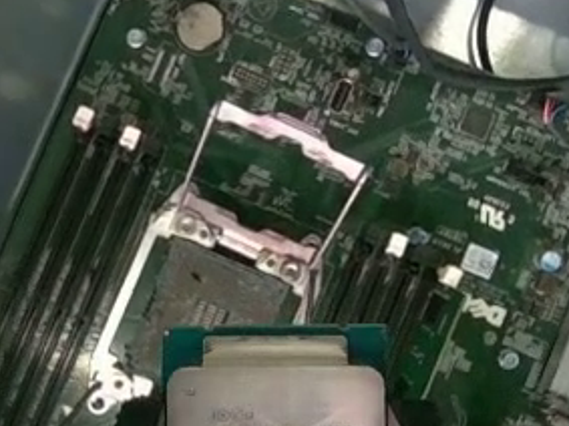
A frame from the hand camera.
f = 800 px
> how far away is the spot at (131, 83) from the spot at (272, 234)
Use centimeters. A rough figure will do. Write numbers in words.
nine centimetres
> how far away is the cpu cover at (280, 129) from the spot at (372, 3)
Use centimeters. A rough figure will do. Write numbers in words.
ten centimetres
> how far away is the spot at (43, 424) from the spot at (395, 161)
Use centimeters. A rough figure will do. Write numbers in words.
eighteen centimetres
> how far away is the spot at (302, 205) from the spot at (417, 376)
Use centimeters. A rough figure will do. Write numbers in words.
eight centimetres
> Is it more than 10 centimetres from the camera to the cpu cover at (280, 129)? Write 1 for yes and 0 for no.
1
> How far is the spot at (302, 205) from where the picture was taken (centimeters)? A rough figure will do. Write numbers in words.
thirty-four centimetres
